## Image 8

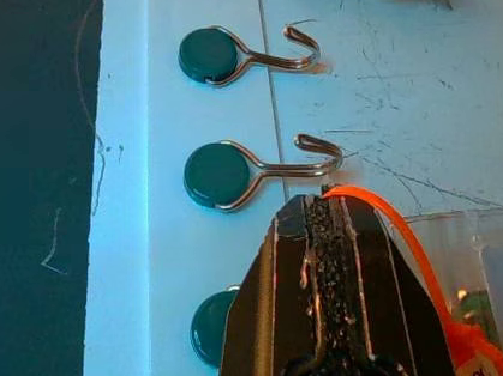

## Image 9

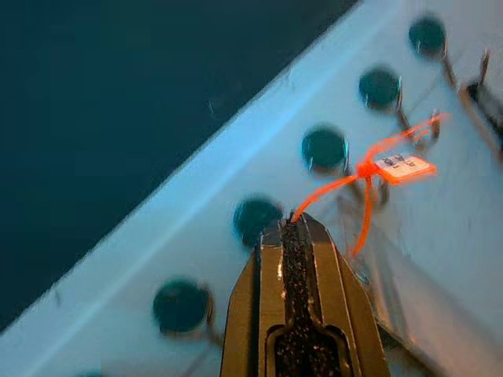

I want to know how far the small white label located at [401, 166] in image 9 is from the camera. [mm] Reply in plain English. The small white label located at [401, 166] in image 9 has a depth from the camera of 96mm.
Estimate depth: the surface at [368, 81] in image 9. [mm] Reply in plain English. The distance from the camera to the surface at [368, 81] in image 9 is 146mm.
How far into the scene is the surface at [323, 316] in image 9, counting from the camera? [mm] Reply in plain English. In camera coordinates, the surface at [323, 316] in image 9 has a depth of 66mm.
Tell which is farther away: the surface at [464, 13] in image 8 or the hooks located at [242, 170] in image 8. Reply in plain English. Comparing how far the surface at [464, 13] in image 8 and the hooks located at [242, 170] in image 8 are from the camera, the farther is the surface at [464, 13] in image 8.
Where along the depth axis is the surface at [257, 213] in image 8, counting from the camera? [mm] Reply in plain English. From where the picture was taken, the surface at [257, 213] in image 8 is about 139mm away.
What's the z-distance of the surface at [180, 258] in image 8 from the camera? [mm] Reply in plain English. Relative to the camera, the surface at [180, 258] in image 8 sits at a depth of 133mm.
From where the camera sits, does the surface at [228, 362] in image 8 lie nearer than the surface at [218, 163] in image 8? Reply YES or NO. YES
